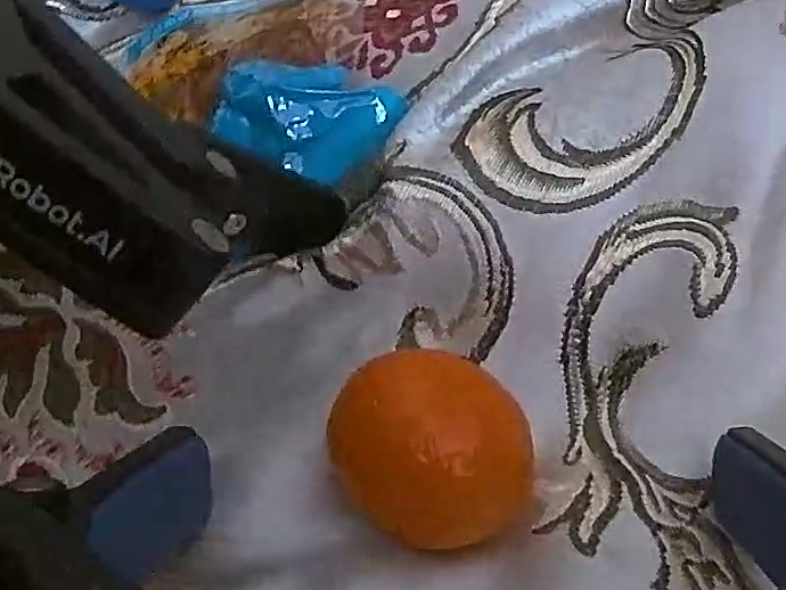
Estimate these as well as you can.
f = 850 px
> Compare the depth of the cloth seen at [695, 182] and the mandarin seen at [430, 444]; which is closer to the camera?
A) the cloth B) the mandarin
B
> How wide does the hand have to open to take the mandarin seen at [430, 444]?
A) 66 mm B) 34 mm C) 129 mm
B
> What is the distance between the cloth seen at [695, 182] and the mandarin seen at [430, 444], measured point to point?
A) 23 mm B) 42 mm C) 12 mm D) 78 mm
D
